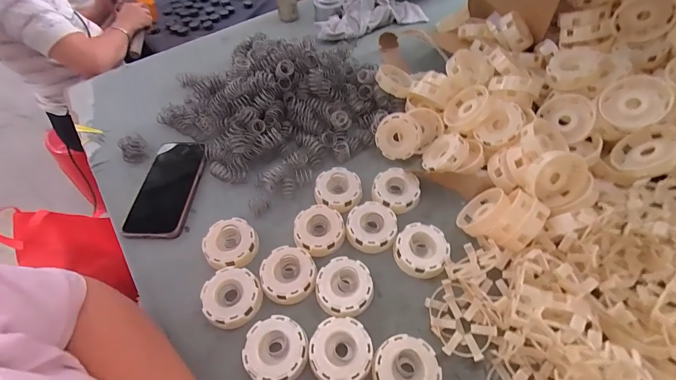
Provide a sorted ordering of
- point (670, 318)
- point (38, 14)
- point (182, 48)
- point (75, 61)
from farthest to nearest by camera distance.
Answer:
point (75, 61), point (38, 14), point (182, 48), point (670, 318)

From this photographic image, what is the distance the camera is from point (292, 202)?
1.518ft

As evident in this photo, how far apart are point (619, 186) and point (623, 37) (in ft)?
0.779

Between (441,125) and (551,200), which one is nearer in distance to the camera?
(551,200)

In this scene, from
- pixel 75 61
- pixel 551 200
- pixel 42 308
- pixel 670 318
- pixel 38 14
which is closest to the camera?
pixel 42 308

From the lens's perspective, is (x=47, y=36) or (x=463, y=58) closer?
(x=463, y=58)

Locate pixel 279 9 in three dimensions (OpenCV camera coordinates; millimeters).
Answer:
(-129, -398, 721)

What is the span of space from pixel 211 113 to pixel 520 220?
453 millimetres

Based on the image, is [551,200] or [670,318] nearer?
[670,318]

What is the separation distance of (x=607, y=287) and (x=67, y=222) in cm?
118.1

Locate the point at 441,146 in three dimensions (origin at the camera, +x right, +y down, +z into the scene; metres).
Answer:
(0.150, -0.064, 0.472)

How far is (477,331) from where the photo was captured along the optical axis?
34.1 cm

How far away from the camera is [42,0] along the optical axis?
839 millimetres

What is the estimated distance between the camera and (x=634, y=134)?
410 mm

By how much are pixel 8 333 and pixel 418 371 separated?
331 millimetres

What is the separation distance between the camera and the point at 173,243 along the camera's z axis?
17.28 inches

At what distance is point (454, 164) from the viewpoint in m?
0.442

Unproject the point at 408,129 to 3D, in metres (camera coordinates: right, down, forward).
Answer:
(0.101, -0.088, 0.472)

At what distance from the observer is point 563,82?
17.93 inches

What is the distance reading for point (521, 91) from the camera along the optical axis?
44.8cm

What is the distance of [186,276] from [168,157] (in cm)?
19.0

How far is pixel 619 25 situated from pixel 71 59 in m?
1.146

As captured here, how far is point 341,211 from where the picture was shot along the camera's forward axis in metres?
0.445
